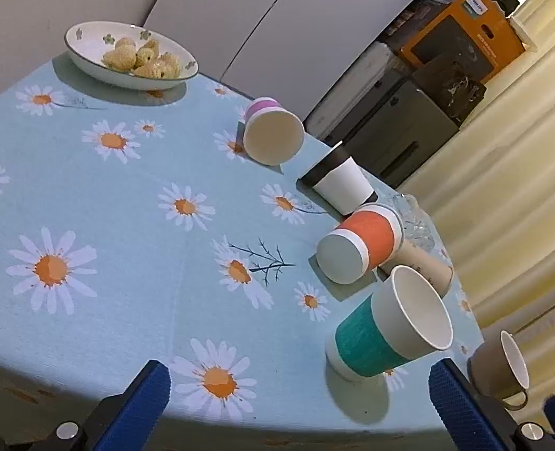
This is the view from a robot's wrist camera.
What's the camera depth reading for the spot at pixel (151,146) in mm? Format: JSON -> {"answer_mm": 313}
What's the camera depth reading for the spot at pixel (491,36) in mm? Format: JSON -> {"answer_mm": 1067}
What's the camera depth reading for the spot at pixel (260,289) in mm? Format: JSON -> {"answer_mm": 271}
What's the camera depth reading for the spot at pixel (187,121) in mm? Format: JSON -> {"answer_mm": 381}
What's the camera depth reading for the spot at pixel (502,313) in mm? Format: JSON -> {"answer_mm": 857}
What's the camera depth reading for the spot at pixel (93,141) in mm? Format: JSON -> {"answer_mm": 268}
